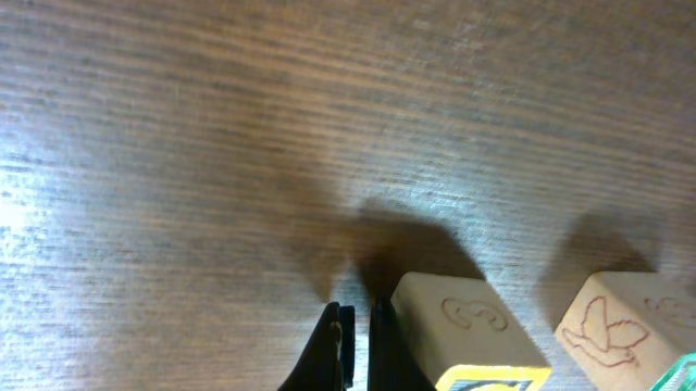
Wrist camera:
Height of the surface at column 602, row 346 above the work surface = 0.015 m
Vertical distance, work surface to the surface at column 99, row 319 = 0.000 m
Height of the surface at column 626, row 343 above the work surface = 0.020 m
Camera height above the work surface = 0.072 m
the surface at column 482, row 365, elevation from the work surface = 0.029 m
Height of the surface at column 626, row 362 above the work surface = 0.022 m
